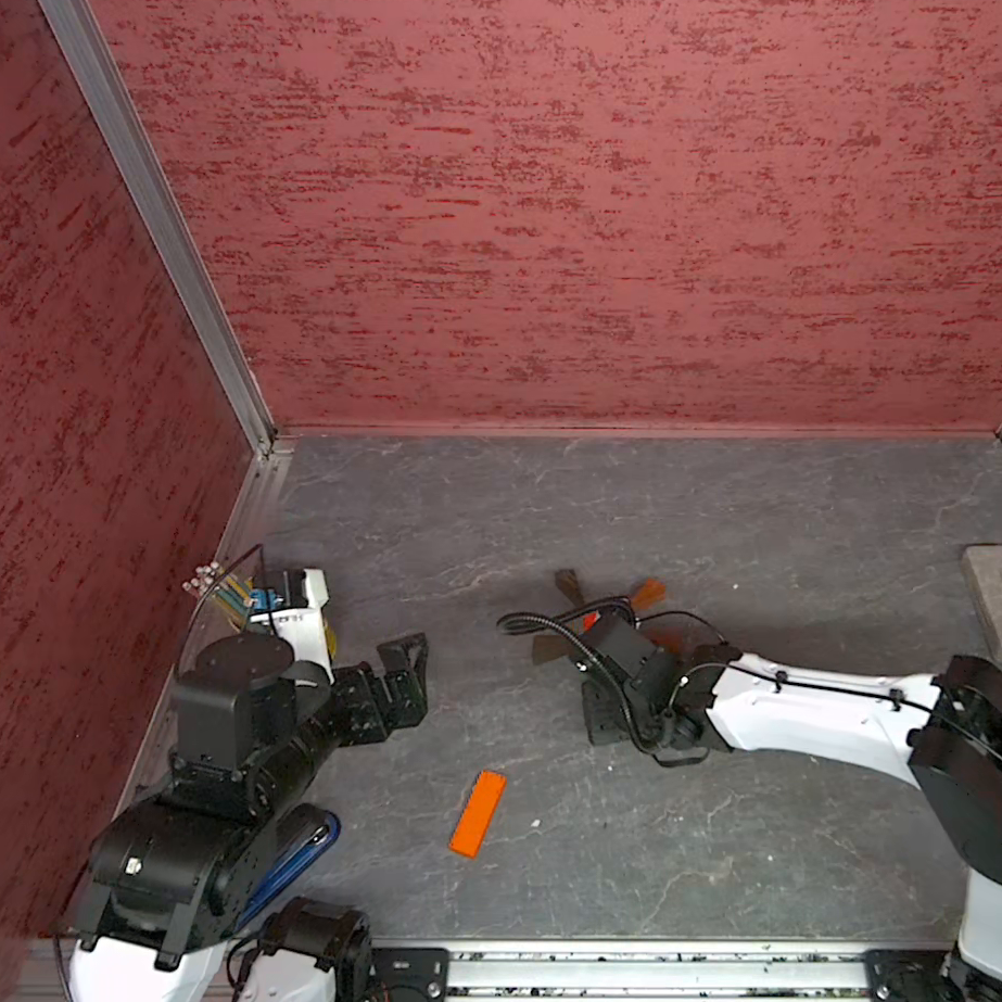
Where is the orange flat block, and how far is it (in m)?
(485, 795), 0.872 m
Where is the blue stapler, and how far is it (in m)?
(278, 884), 0.807 m
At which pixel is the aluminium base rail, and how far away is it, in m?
(489, 987), 0.769 m
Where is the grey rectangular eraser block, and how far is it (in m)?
(994, 571), 1.037 m
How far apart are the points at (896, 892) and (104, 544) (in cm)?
93.8
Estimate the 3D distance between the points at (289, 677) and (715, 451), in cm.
84.4
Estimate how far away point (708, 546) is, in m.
1.108
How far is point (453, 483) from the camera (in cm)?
117.5
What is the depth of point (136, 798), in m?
0.927
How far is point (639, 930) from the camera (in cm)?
79.3
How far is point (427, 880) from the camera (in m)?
0.823
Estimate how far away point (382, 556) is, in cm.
108.9
